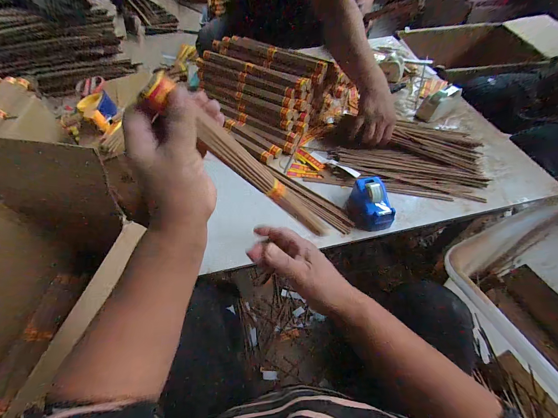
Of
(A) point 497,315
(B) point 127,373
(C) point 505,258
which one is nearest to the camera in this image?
(B) point 127,373

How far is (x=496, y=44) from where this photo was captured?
999 millimetres

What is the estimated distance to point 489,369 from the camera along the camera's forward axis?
50.3 centimetres

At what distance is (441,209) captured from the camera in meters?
0.513

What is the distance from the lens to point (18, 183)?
615 mm

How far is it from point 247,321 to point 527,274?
845mm

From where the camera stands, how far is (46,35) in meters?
1.374

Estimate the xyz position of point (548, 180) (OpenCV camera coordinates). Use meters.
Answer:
(0.568, -0.060, 0.524)

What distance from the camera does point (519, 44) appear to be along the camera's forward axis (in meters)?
0.923

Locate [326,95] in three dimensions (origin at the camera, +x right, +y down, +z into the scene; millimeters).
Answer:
(139, -331, 724)

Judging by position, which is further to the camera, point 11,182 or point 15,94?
point 15,94

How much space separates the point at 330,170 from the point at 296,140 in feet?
0.395

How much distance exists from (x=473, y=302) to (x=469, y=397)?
1.282 feet

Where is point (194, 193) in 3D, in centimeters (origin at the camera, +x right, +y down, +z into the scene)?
(-6.8, -1.3, 20.1)

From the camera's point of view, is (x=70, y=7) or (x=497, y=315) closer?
(x=497, y=315)

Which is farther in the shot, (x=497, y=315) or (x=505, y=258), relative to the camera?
(x=505, y=258)

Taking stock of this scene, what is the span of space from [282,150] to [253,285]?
0.474m

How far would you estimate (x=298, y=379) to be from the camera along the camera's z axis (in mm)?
714

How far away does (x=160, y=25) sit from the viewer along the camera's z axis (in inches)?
71.35

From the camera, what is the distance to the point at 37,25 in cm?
134.7

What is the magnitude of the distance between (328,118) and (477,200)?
15.43 inches

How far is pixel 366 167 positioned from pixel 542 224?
0.513m

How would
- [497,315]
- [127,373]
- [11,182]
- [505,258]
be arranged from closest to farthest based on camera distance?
[127,373]
[497,315]
[11,182]
[505,258]
